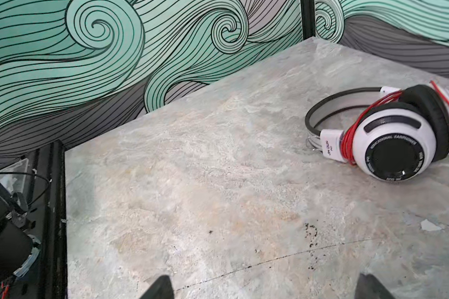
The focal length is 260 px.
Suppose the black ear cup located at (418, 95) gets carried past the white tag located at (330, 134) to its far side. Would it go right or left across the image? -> Left
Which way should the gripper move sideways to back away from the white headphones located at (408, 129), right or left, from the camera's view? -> Left
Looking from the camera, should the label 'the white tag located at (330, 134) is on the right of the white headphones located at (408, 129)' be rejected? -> Yes
